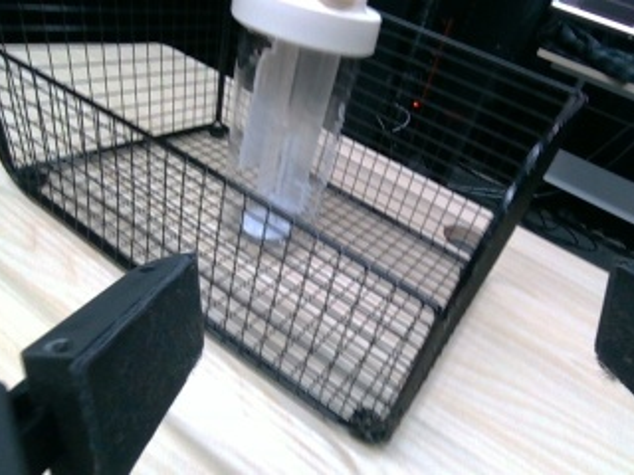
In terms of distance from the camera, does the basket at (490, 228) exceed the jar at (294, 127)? No.
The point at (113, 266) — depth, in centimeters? About 29 cm.
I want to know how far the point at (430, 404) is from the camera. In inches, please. About 10 in.
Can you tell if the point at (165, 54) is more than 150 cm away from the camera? No.
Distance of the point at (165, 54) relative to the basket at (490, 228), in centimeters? About 62 cm.
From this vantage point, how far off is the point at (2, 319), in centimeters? About 24 cm.
